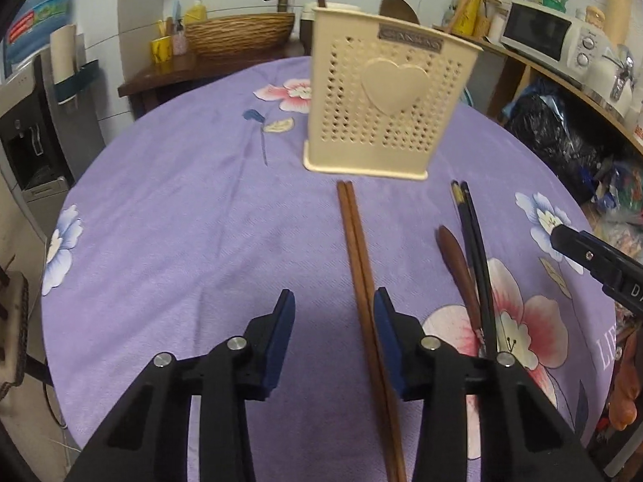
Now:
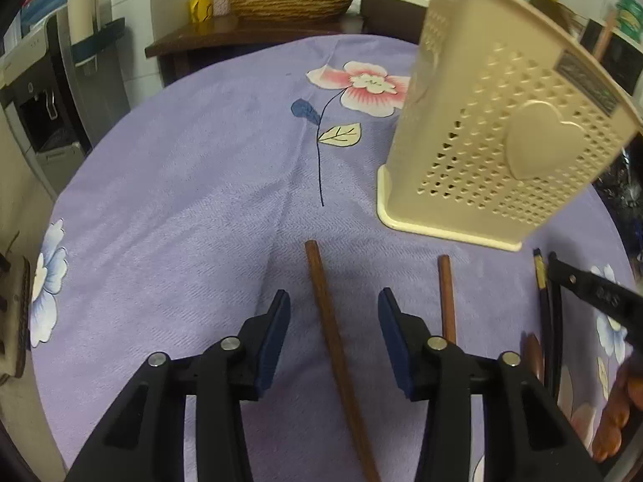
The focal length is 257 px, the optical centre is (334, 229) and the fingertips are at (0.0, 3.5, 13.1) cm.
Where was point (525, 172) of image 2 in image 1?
[391, 108]
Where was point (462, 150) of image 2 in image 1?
[339, 103]
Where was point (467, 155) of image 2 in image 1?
[344, 106]
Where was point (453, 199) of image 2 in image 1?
[349, 141]
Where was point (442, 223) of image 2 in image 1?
[351, 162]
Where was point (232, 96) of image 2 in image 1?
[202, 112]
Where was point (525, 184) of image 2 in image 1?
[397, 117]
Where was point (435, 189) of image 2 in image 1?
[334, 136]
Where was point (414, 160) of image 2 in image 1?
[313, 118]
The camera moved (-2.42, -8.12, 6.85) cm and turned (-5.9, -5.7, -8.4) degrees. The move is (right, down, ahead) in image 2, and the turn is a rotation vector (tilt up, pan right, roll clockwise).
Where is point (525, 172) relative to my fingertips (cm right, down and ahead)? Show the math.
In image 1: (391, 108)
Lens distortion: significant, but it mostly cancels in the depth
With the camera's turn undone = (391, 108) rotated by (5.9, 5.7, 8.4) degrees = (443, 82)
Parallax in y = 82 − 172 = -90 px
Pixels from centre = 82 − 229 = -147 px
Depth = (focal length × move down − pixels from centre × move ahead) ÷ parallax = (257 × (-8.12) − (-147) × 6.85) ÷ (-90) = (-2086.84 − (-1006.95)) ÷ (-90) = -1079.89 ÷ (-90) = 12.0 cm
Right of the camera ≈ 11.5 cm
Down from the camera ≈ -3.5 cm
Offset = (right, down, depth) − fingertips = (11.5, -3.5, 12.0) − (0.0, 3.5, 13.1) = (11.5, -7.0, -1.1) cm
Would closing now pinch that exact spot? no
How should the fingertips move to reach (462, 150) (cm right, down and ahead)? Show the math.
In image 1: (339, 103)
Lens distortion: too large to triangulate
Depth by eye ≈ 11.3 cm
Right of the camera ≈ 6.4 cm
Down from the camera ≈ -4.0 cm
Offset = (right, down, depth) − fingertips = (6.4, -4.0, 11.3) − (0.0, 3.5, 13.1) = (6.4, -7.5, -1.8) cm
Would closing now pinch that exact spot? no
